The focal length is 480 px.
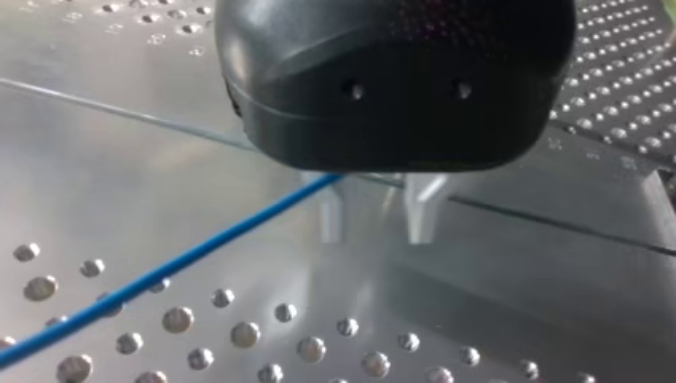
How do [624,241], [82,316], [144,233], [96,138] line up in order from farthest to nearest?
[624,241] > [96,138] > [144,233] > [82,316]

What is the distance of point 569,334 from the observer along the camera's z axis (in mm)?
169

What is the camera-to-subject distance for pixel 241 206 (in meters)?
0.175

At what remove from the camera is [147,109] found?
0.199 metres

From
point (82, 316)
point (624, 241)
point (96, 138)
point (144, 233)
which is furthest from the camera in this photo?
point (624, 241)

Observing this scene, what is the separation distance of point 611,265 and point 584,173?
5.4 cm

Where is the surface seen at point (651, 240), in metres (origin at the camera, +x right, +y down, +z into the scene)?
(0.133, 0.014, 0.210)

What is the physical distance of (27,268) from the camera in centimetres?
14.3

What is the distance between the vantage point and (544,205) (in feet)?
0.691

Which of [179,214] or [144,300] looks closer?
[144,300]

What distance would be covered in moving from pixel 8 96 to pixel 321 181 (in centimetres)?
12.5

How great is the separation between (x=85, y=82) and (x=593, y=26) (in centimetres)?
33.0

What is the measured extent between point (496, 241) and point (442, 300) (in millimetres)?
40

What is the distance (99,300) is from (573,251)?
0.173 meters

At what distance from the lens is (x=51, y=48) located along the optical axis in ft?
0.690

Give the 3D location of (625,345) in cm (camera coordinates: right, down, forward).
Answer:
(9.9, 4.9, 17.1)

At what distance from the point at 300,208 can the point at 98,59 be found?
0.116m

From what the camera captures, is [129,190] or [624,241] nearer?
[129,190]

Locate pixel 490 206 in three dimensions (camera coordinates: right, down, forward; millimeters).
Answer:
(61, 0, 203)

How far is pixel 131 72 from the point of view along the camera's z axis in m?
0.212

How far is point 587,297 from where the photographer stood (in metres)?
0.181

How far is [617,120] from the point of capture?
270mm
